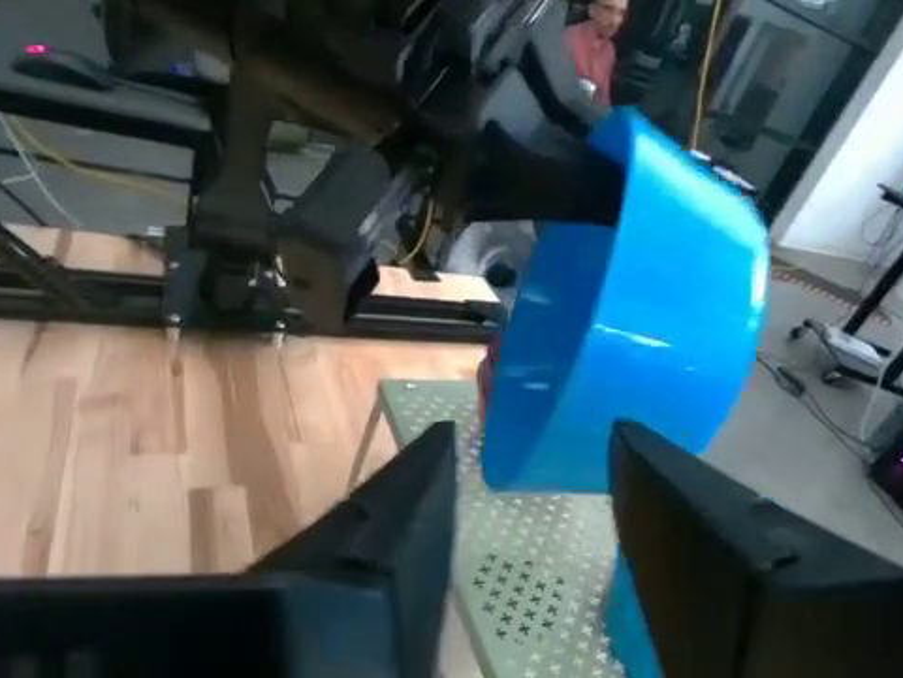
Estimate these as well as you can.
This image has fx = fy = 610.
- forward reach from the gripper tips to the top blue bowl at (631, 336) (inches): 3.3
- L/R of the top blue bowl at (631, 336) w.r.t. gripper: right
